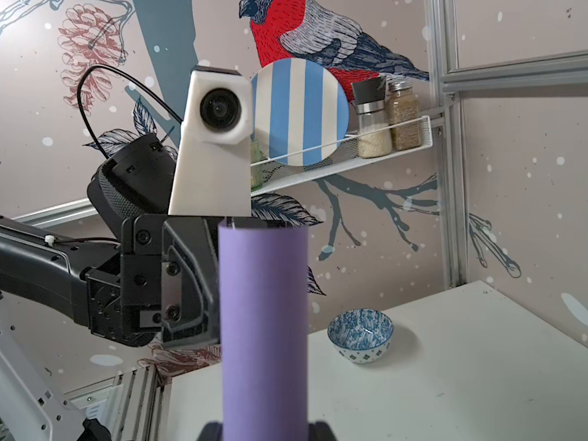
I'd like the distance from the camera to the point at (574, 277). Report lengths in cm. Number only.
64.5
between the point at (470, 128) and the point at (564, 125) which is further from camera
point at (470, 128)
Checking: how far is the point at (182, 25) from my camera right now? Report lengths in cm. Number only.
64.9
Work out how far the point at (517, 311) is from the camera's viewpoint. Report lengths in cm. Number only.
74.0
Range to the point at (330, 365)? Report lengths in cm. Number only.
69.0
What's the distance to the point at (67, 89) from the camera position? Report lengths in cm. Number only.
61.7
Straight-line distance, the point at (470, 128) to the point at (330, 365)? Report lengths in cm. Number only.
52.2
